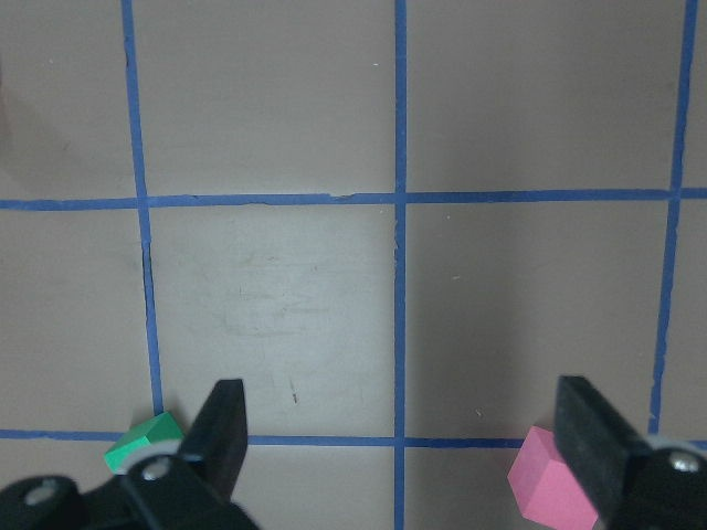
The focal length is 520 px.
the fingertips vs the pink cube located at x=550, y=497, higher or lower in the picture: higher
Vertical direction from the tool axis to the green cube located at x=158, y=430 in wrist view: down
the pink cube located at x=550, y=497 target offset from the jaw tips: right by 14.3 centimeters / down by 21.4 centimeters / forward by 24.3 centimeters
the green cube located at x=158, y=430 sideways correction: left by 21.3 centimeters
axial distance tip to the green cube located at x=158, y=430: 29.7 centimeters
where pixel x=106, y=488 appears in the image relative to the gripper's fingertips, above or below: below
